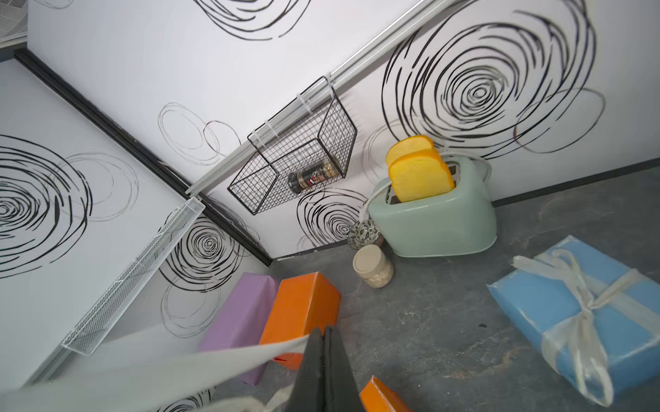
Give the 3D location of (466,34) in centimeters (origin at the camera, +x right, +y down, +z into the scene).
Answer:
(22.6, -26.6, 39.4)

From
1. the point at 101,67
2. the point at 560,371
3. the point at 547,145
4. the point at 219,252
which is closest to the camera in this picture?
the point at 560,371

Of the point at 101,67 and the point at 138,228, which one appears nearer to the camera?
the point at 101,67

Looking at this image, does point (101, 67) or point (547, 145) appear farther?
point (101, 67)

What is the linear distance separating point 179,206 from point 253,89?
0.531 m

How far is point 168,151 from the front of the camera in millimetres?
760

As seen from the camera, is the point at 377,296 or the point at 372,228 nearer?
the point at 377,296

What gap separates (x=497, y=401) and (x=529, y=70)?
1.615 ft

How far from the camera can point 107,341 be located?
604 millimetres

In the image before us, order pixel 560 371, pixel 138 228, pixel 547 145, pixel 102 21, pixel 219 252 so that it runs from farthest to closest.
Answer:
pixel 219 252
pixel 138 228
pixel 102 21
pixel 547 145
pixel 560 371

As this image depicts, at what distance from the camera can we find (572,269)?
1.047 ft

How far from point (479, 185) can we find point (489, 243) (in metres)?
0.117

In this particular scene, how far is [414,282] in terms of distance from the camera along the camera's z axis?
1.786ft

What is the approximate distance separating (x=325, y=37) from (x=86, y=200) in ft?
2.504

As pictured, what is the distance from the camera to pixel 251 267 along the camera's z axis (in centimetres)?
99.3

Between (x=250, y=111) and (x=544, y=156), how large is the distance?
658 mm

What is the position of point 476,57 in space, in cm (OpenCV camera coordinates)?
(25.3, -24.1, 41.2)

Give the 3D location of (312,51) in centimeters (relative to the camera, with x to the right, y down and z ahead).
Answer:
(-3.6, -28.4, 45.9)

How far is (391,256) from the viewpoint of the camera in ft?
2.084

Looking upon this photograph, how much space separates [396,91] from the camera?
18.94 inches

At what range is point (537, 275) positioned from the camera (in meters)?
0.344

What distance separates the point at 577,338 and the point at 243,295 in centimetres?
69.3

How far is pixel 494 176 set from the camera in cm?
54.2
